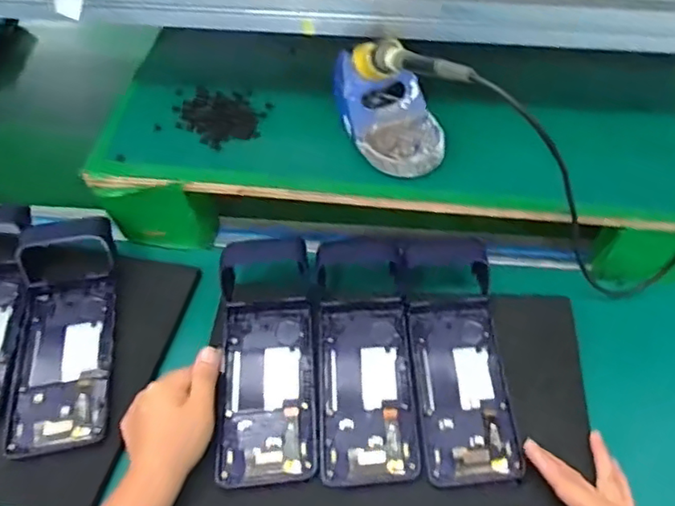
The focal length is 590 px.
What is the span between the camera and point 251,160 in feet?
1.88

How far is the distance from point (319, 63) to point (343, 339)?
333mm

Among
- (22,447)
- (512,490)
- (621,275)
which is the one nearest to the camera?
(512,490)

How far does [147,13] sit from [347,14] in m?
0.18

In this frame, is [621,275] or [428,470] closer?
[428,470]

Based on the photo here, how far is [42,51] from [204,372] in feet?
1.98

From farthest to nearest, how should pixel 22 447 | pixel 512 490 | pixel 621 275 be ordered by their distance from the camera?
pixel 621 275, pixel 22 447, pixel 512 490

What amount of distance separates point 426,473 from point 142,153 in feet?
1.25

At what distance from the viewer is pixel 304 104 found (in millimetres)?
607

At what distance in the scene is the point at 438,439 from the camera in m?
0.48

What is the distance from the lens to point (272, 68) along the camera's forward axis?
0.69 metres

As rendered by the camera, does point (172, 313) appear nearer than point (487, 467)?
No

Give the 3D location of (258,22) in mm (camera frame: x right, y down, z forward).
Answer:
(-73, -216, 564)

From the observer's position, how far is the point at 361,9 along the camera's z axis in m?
0.54

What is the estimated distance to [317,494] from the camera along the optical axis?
1.550 ft

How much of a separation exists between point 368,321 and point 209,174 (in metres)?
0.20

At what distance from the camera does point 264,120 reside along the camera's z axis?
23.20 inches

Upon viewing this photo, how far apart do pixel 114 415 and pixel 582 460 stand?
1.288 ft

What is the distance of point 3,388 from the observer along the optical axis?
536 millimetres

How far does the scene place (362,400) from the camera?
0.52 meters

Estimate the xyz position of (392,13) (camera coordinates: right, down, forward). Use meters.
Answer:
(0.051, -0.221, 0.540)

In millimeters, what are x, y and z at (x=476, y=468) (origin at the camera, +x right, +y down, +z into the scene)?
(113, 175, 468)
